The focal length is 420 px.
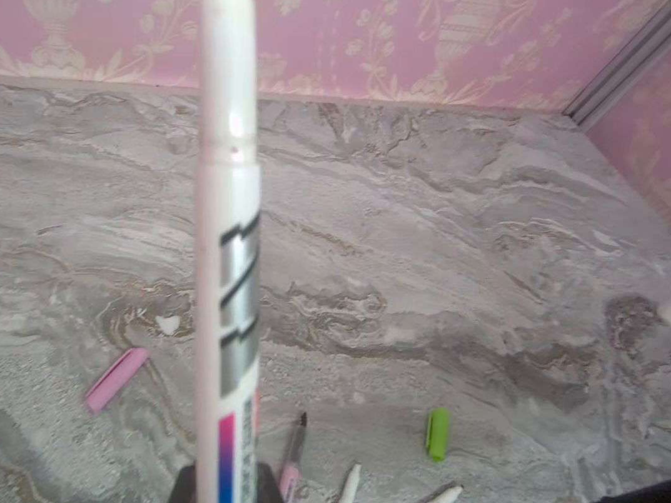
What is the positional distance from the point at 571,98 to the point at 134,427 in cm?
88.6

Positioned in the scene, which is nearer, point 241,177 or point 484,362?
point 241,177

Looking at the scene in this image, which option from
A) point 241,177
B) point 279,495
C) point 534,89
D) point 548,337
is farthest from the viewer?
point 534,89

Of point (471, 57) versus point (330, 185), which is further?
point (471, 57)

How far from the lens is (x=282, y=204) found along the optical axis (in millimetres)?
484

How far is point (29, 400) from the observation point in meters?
0.270

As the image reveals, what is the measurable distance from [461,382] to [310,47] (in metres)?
0.435

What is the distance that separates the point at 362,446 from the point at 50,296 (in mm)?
289

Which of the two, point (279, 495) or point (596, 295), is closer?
point (279, 495)

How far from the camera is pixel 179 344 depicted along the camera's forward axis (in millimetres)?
344

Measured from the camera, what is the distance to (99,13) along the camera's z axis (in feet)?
1.462

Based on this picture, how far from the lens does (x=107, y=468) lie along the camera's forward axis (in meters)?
0.272

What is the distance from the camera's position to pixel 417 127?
2.217 feet

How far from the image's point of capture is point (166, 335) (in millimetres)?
343

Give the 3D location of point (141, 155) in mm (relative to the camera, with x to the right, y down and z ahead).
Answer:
(-221, -103, 442)

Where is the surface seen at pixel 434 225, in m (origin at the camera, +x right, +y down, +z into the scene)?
(0.111, -0.030, 0.559)

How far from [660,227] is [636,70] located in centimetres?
25.5

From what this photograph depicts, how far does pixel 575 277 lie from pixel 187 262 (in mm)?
468

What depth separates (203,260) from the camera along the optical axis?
0.195 ft

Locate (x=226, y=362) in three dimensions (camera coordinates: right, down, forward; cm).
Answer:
(-1.7, 1.6, 6.2)

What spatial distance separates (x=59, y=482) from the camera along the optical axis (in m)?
0.255

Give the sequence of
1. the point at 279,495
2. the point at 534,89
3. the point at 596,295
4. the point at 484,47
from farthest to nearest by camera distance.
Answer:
the point at 534,89, the point at 484,47, the point at 596,295, the point at 279,495

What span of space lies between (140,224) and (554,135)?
27.40 inches
